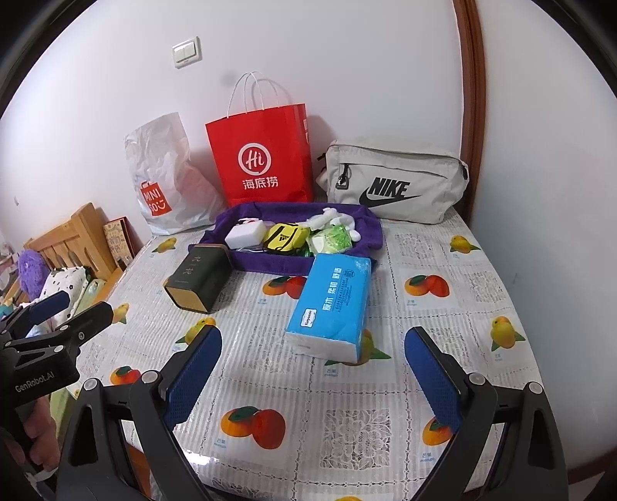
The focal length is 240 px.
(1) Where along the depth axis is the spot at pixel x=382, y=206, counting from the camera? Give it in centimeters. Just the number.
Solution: 52.0
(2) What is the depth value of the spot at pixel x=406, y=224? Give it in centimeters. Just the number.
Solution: 52.6
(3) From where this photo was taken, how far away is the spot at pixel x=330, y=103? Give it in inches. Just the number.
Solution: 20.9
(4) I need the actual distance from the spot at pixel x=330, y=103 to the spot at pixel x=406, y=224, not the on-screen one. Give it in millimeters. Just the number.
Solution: 375
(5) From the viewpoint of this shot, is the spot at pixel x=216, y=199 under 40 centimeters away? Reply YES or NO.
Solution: NO.
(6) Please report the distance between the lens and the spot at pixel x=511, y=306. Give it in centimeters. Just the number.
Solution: 30.8
